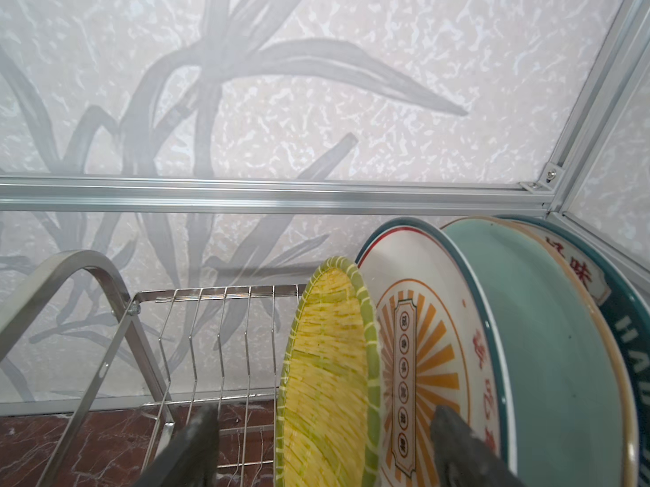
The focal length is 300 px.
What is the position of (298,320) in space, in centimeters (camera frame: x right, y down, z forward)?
(-2.4, 6.6, 26.9)

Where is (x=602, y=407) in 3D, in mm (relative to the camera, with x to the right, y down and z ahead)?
(104, 58, 113)

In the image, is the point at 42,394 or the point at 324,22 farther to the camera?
the point at 42,394

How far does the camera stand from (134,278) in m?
0.43

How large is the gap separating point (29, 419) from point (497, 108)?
83.1 centimetres

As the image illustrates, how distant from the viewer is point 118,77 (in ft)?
0.99

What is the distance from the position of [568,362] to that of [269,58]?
0.33 metres

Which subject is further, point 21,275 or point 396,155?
point 21,275

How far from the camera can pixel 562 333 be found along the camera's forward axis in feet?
0.44

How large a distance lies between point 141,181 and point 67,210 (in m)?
0.09

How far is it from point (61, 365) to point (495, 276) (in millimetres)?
664

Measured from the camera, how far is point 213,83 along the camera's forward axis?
314mm

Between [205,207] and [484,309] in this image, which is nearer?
[484,309]

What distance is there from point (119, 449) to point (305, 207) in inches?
18.60

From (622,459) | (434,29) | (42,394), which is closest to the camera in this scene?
(622,459)

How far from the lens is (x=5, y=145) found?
1.056 feet

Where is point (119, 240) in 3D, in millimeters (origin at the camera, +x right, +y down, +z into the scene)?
(-274, -3, 397)

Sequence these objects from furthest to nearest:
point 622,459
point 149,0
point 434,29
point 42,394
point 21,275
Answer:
1. point 42,394
2. point 21,275
3. point 434,29
4. point 149,0
5. point 622,459

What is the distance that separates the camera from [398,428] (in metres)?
0.20

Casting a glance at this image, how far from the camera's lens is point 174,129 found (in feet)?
1.09

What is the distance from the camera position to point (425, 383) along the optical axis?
0.569ft

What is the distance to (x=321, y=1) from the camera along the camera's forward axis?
0.29 metres

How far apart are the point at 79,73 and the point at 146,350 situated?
267 mm
